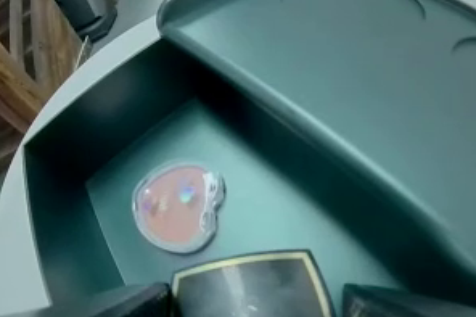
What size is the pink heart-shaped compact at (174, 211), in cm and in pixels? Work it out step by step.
Real size ≈ 5.1 cm
Edge pixels: (164, 250), (187, 163)
Size in pixels = √((187 - 164)² + (250 - 163)²) = 90 px
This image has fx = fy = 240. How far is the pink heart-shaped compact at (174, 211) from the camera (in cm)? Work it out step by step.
Distance = focal length · real size / size in pixels = 240 · 5.1 / 90 = 13.6 cm
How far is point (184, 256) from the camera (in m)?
0.124
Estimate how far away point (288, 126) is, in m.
0.083
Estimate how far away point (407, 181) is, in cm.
6.3
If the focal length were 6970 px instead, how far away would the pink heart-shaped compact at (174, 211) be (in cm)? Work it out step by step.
Distance = focal length · real size / size in pixels = 6970 · 5.1 / 90 = 395.0 cm
